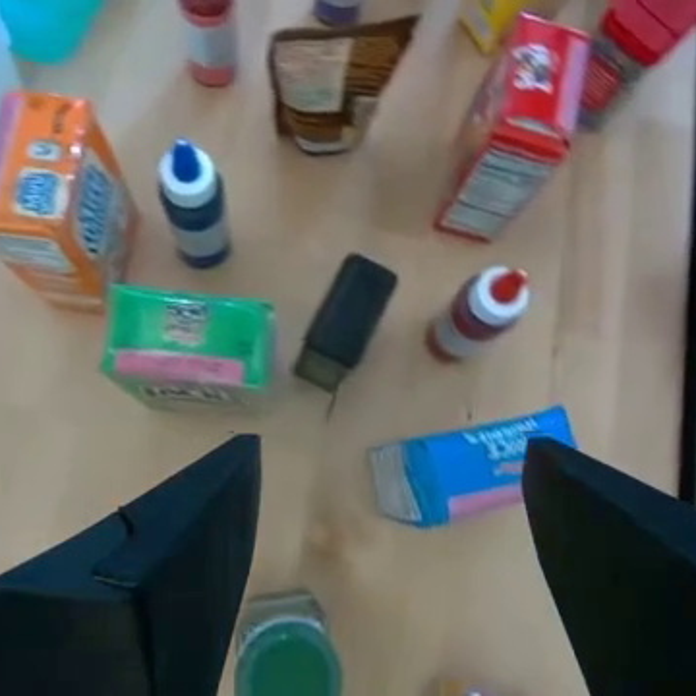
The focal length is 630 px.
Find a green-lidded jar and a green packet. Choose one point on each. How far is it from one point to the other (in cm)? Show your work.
Green-lidded jar: at (285, 654), depth ≈ 25.6 cm
Green packet: at (192, 341), depth ≈ 26.4 cm
Offset across the image ≈ 13.5 cm
Depth offset = 26.4 - 25.6 = 0.8 cm
Distance = sqrt(offset across the image^2 + depth offset^2) = sqrt(13.5^2 + 0.8^2) = 13.5 cm
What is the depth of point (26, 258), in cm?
29.8
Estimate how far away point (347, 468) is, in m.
0.385
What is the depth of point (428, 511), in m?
0.269
